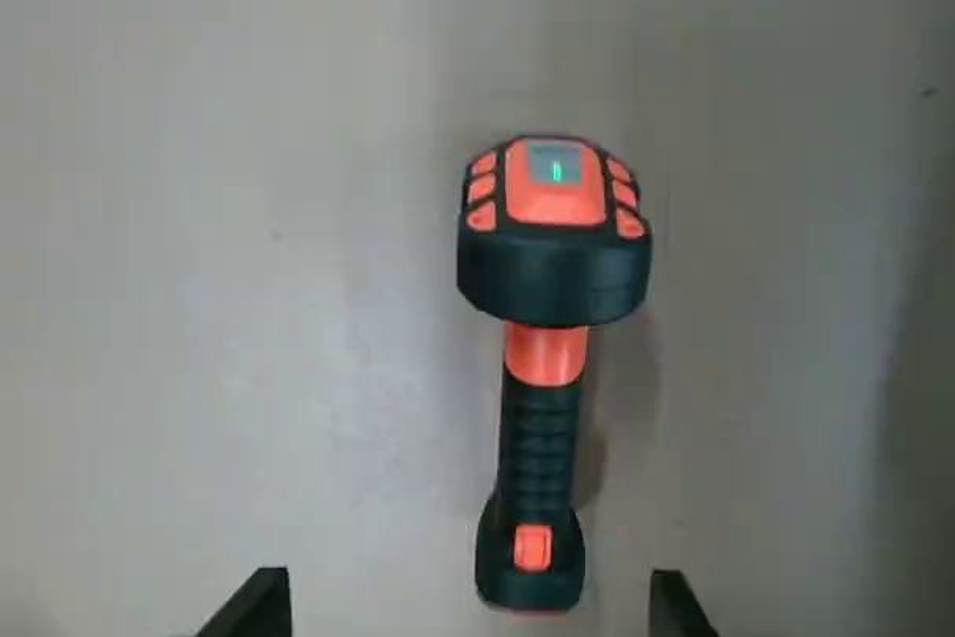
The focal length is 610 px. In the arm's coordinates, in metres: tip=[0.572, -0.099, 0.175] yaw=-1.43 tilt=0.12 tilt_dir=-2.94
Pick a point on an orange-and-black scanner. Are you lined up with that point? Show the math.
Orange-and-black scanner: at (554, 231)
Where the gripper would land: (493, 398)
Offset right in the picture ≈ 0.024 m
Offset up in the picture ≈ 0.085 m
Picture right, in the arm's axes = (cos(yaw), sin(yaw)) = (cos(-1.43), sin(-1.43)) = (0.140, -0.990)
Picture up, in the arm's axes = (-sin(yaw), cos(yaw)) = (0.990, 0.140)
Move = offset right × picture right + offset up × picture up = 0.024 × (0.140, -0.990) + 0.085 × (0.990, 0.140) = (0.088, -0.012) m
Goal = tip + move = (0.572, -0.099) + (0.088, -0.012) = (0.660, -0.111) m
Distance to move = √(0.088² + (-0.012)²) = 0.089 m
Lined up (within 0.02 m)? 0.089 ≥ 0.02, so no
